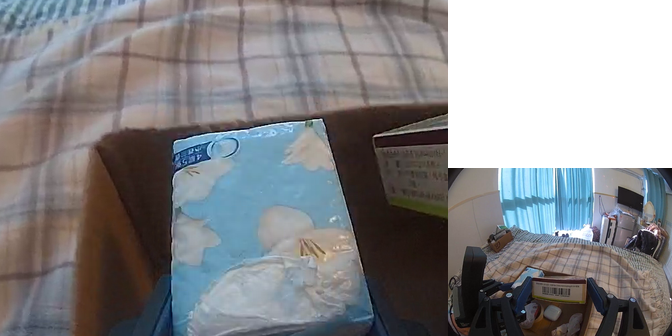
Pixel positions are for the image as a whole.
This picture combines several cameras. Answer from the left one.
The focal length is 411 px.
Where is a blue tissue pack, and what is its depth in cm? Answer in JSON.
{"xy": [267, 233], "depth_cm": 10.6}
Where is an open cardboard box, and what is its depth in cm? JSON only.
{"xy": [99, 233], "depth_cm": 14.9}
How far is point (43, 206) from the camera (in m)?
0.238
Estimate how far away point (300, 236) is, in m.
0.106
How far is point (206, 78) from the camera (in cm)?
34.0
